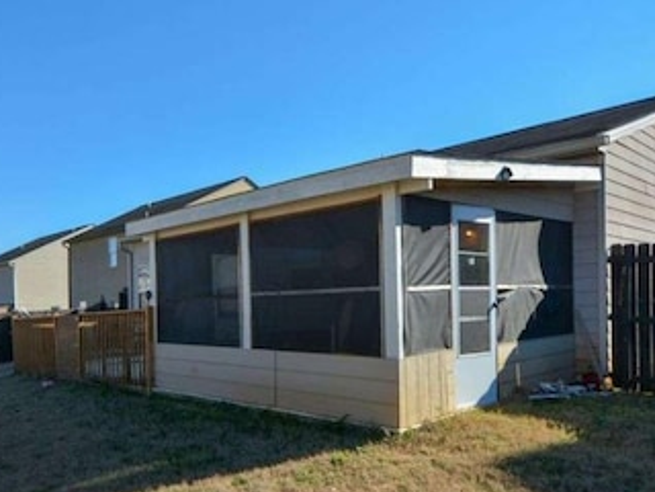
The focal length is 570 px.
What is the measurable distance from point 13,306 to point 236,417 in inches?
1013

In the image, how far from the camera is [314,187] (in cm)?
655

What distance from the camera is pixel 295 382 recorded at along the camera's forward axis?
6944 millimetres

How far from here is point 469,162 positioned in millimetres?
6279

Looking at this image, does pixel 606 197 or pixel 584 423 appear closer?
pixel 584 423

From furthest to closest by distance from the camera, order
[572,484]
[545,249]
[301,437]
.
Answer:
[545,249]
[301,437]
[572,484]

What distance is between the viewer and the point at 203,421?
700 cm

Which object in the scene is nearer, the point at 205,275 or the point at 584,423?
the point at 584,423

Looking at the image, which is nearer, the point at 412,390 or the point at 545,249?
the point at 412,390

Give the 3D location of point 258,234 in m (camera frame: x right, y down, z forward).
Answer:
(-0.93, -0.12, 7.45)

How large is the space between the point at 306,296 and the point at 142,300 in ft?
16.3

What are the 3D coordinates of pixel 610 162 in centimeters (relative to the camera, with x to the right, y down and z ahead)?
(382, -109, 847)

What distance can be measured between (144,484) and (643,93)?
12.5 meters

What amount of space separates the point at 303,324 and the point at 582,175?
4.13 m

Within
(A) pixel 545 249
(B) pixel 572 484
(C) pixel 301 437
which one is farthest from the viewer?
(A) pixel 545 249

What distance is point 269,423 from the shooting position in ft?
21.8

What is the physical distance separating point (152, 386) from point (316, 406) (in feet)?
12.5

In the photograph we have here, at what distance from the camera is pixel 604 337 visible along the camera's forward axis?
8322 millimetres

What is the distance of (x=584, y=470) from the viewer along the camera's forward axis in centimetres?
475

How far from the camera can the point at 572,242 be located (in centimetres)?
858

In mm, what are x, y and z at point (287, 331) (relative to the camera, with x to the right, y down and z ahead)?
(-528, 1083, 7087)

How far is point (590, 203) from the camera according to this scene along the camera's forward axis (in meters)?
8.46

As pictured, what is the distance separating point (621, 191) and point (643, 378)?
8.53 ft
